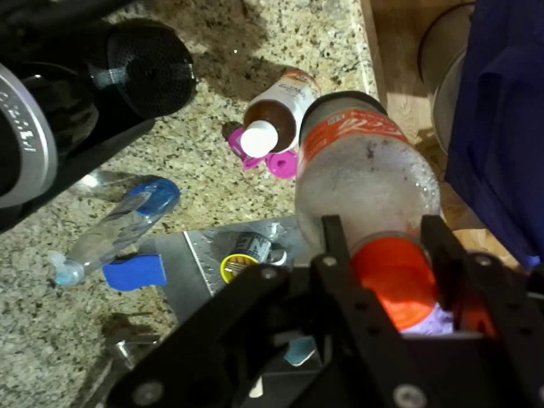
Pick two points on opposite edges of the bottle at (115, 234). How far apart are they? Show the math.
Real size ~ 5.5 cm
Edges: (103, 218), (126, 247)
Size in pixels = sqrt((126 - 103)**2 + (247 - 218)**2) = 37 px
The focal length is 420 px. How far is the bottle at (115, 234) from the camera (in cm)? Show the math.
Distance from the camera = focal length * real size / size in pixels = 420 * 5.5 / 37 = 62.4 cm
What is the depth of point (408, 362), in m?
0.08
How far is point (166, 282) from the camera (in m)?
0.78
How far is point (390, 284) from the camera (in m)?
0.14
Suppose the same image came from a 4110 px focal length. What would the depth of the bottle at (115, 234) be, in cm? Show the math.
Distance from the camera = focal length * real size / size in pixels = 4110 * 5.5 / 37 = 610.9 cm
